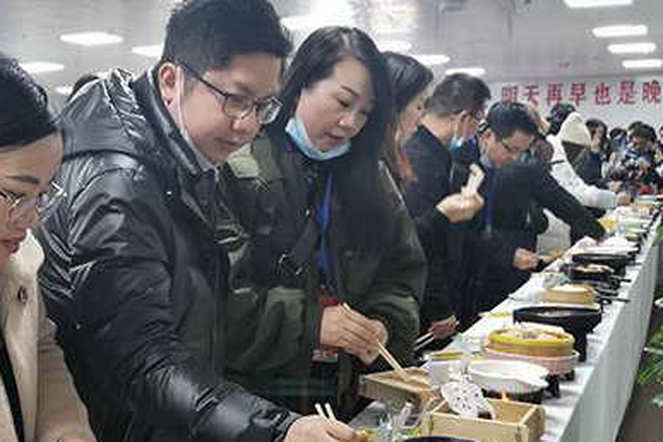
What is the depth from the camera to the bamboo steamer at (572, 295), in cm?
299.2
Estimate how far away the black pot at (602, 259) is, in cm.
387.5
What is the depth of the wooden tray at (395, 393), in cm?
202.7
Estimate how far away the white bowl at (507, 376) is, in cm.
205.1
